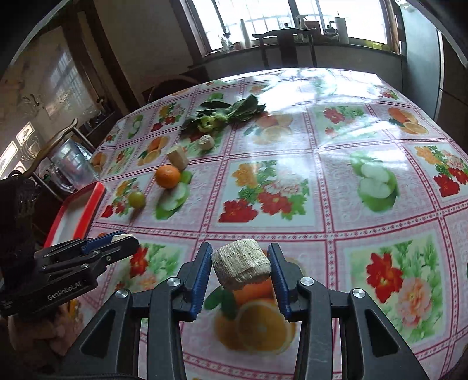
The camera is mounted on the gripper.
### How wide does the hand have to open to take the white chunk @ (241, 263)?
1. 58 mm
2. 202 mm
3. 31 mm
4. 108 mm
3. 31 mm

### Give me the range from the camera to the green fruit @ (137, 199).
1. 403 mm
2. 226 mm
2. 226 mm

